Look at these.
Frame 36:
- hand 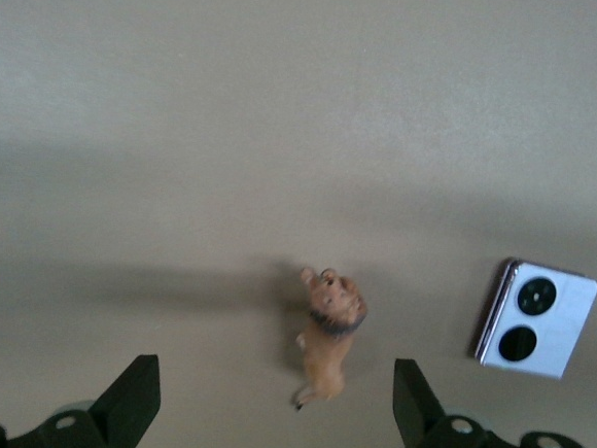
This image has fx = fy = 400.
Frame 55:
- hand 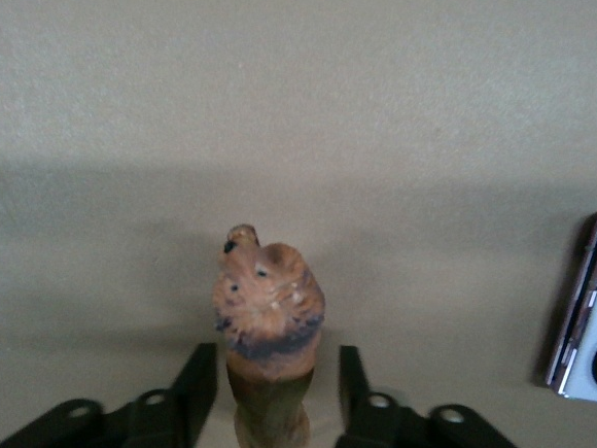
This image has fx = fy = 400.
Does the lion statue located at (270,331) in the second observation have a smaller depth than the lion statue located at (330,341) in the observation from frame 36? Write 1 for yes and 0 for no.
1

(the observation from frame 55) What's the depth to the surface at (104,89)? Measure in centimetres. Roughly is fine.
16cm

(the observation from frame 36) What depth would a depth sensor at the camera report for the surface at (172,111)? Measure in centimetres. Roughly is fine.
26cm

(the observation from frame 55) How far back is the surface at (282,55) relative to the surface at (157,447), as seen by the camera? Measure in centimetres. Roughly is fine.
7cm

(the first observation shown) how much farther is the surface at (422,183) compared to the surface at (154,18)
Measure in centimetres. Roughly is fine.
4cm

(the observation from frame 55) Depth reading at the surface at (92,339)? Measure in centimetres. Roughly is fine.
17cm

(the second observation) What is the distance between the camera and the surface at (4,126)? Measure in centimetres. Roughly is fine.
16cm

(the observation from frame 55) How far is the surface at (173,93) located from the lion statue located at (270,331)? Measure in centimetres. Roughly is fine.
10cm

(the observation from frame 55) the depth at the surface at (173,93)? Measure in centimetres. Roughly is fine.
16cm

